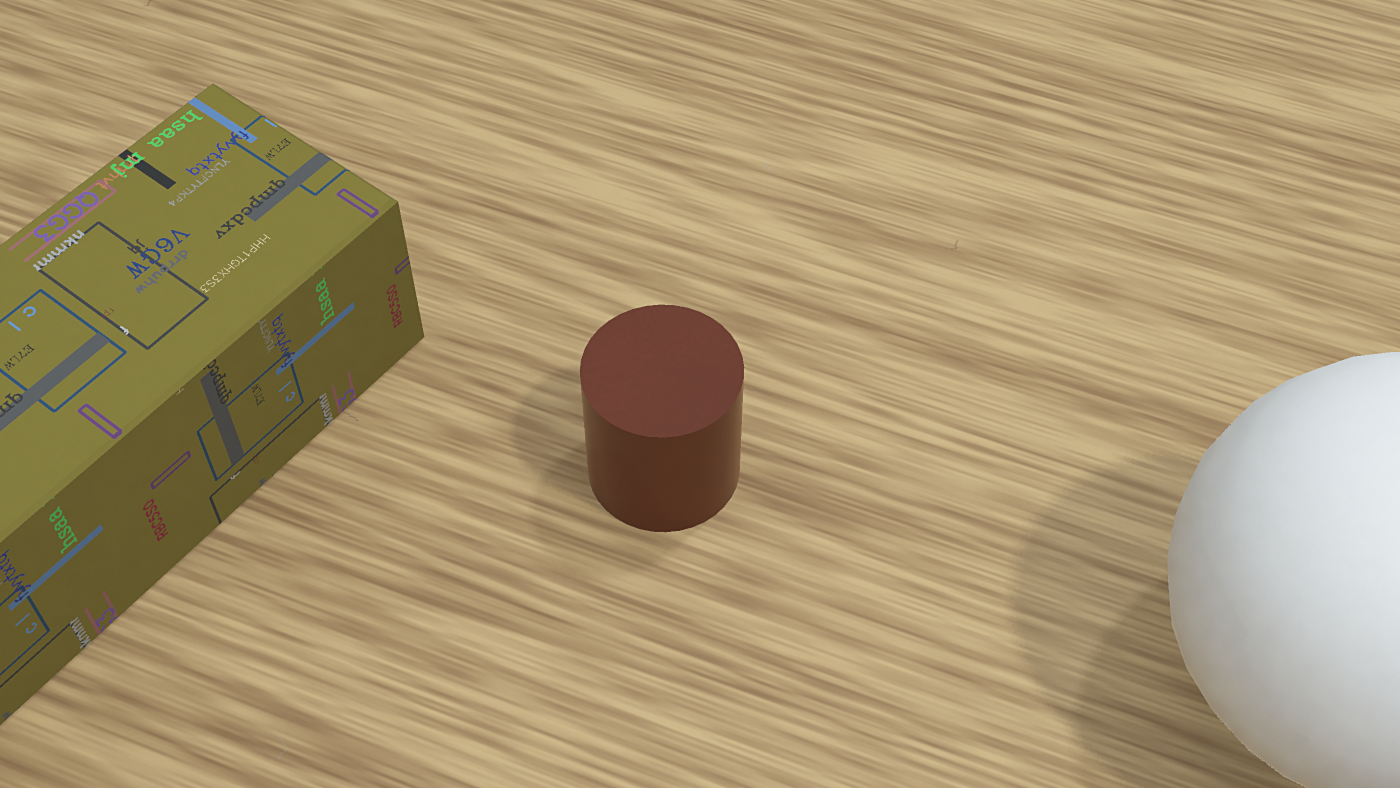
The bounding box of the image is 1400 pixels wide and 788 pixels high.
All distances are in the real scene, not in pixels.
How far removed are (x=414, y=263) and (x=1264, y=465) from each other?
0.536 feet

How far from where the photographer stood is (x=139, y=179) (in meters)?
0.30

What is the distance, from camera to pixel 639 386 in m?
0.29

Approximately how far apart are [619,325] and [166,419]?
0.239 ft

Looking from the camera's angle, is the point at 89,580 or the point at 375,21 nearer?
the point at 89,580

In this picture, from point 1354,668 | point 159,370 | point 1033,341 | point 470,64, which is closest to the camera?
point 1354,668

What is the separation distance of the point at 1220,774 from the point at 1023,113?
14.3 centimetres

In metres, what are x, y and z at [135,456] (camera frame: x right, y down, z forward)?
(-0.086, 0.010, 0.278)

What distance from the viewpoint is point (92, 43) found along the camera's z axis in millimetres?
375

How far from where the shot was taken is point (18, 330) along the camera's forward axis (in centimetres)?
28.4

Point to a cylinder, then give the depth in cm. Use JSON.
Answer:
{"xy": [662, 416], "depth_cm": 28.7}

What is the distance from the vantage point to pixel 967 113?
0.36 meters

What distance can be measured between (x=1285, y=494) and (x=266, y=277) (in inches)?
6.22

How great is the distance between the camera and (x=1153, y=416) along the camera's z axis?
12.70 inches

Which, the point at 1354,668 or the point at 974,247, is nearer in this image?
the point at 1354,668

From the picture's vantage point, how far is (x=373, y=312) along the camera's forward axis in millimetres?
312

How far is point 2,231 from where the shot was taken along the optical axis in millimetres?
346

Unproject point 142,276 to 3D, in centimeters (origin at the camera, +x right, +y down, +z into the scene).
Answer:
(-8.9, -1.9, 29.0)
